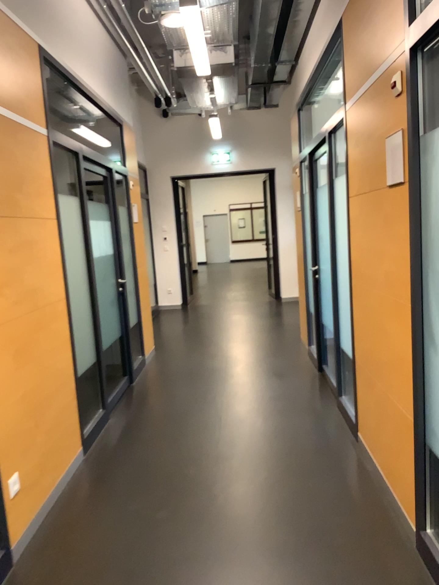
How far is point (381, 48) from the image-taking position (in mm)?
2143

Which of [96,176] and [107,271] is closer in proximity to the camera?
[96,176]

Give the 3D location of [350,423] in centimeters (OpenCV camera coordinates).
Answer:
(92, 93, 348)

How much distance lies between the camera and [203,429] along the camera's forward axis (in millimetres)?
3553

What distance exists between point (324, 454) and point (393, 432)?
0.84m

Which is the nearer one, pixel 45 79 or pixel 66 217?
pixel 45 79

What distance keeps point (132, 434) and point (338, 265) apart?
191cm

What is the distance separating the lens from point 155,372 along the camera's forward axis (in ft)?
16.3

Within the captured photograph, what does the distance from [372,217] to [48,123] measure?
1.99 meters

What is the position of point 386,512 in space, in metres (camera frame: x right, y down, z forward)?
(0.81, 1.08, 2.40)

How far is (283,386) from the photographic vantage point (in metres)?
4.38

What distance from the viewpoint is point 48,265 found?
286 centimetres

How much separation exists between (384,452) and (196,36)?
10.9 ft

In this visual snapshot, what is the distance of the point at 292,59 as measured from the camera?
4570 millimetres

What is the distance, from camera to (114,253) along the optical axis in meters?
4.61

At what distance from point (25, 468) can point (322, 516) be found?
1.48 m

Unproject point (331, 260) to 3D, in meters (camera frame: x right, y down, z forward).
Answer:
(0.82, -0.22, 3.62)

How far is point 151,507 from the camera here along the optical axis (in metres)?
2.61

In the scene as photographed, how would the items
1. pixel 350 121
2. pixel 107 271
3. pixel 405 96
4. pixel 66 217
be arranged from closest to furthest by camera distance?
pixel 405 96, pixel 350 121, pixel 66 217, pixel 107 271

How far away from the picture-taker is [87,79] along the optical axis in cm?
385

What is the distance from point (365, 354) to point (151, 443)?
1.59 m

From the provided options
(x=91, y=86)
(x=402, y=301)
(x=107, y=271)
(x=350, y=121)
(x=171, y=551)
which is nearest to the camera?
(x=402, y=301)

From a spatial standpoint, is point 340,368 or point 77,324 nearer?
point 77,324
